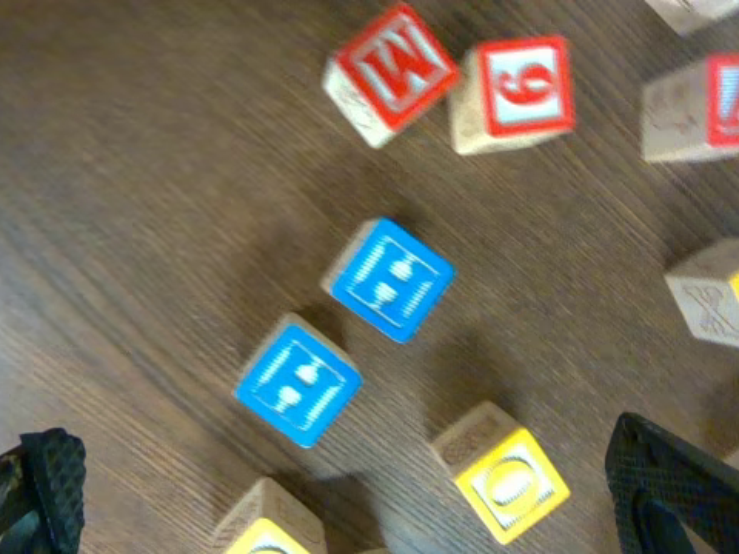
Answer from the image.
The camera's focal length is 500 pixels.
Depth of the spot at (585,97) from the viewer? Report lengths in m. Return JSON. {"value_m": 0.200}
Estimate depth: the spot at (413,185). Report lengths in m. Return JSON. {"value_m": 0.190}
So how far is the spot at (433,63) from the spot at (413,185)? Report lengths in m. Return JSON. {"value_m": 0.045}
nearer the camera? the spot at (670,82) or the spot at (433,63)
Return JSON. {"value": "spot at (433,63)"}
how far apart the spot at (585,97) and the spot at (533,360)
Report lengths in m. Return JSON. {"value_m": 0.105}
